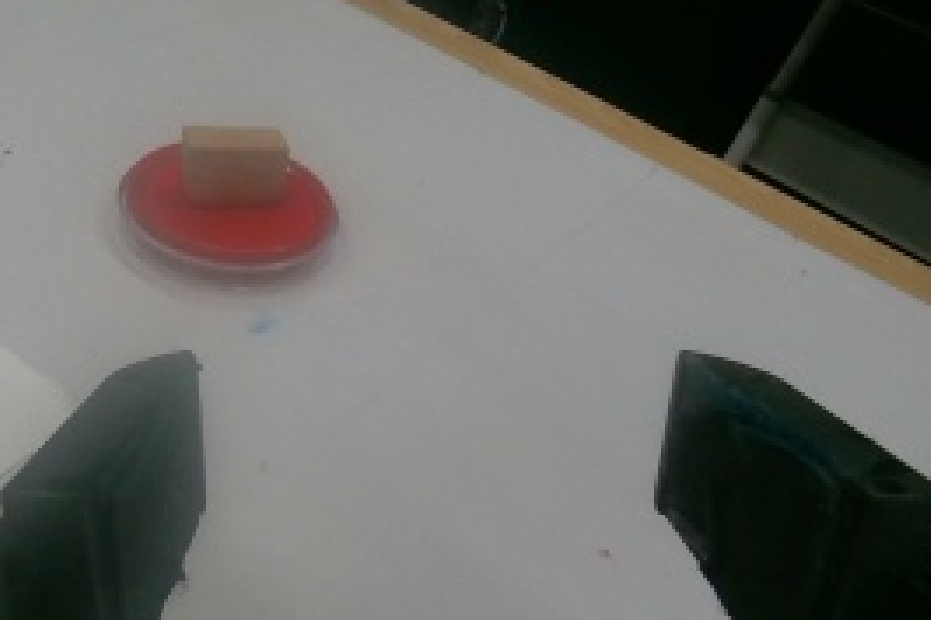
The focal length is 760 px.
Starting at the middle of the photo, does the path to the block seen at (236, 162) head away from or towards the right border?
away from

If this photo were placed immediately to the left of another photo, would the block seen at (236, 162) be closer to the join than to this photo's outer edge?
no

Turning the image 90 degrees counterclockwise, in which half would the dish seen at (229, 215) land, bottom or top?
bottom

